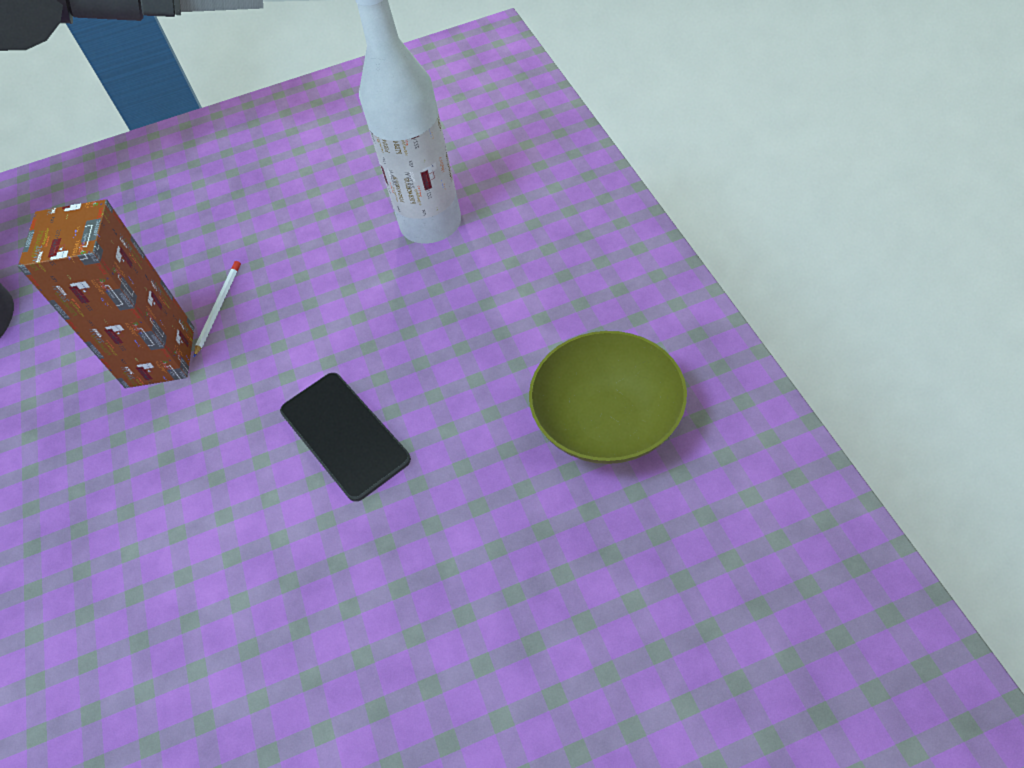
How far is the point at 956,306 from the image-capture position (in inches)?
74.91

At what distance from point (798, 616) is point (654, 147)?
1886mm

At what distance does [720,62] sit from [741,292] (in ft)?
3.08

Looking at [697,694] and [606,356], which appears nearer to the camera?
[697,694]

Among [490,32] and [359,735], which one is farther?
[490,32]

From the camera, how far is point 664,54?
8.475ft

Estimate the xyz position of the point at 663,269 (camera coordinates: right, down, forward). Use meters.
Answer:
(0.167, -0.127, 0.904)

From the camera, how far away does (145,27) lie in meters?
1.81

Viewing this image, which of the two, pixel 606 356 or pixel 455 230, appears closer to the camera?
pixel 606 356

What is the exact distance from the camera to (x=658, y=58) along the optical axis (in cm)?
257.5

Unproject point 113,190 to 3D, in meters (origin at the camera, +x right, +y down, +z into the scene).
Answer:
(-0.533, -0.259, 1.094)

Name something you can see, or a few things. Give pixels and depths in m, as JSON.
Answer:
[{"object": "box", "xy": [108, 292], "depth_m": 0.774}, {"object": "bowl", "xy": [607, 396], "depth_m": 0.811}]

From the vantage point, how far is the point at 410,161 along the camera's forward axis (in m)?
0.87

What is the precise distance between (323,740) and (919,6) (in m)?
2.81

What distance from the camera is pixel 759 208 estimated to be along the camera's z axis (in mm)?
2154

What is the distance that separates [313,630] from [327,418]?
0.706ft

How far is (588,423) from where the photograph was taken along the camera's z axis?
79.6 centimetres

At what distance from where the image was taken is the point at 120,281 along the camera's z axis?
30.50 inches
